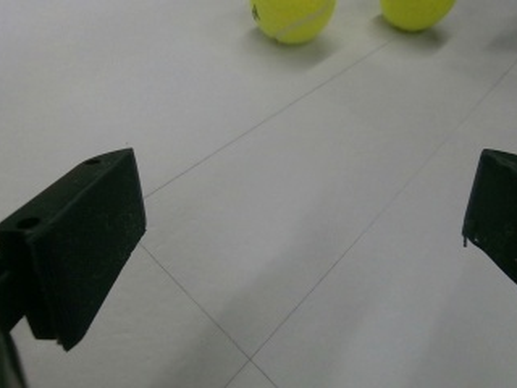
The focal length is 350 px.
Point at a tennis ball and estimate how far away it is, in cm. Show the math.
Pixel: (291, 20)
Endpoints: (257, 21), (327, 21)
Apparent size = 327 − 257 = 70 px
Real size ≈ 5.2 cm
Distance = focal length × real size / apparent size = 350 × 5.2 / 70 = 26.0 cm
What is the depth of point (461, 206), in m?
0.198
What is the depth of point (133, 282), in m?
0.149
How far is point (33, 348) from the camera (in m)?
0.128
